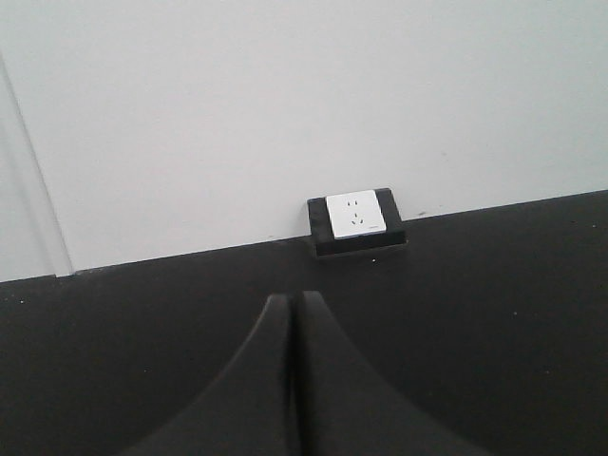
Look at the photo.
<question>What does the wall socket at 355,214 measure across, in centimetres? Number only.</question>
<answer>8.4</answer>
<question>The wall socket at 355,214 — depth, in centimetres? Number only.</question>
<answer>76.7</answer>
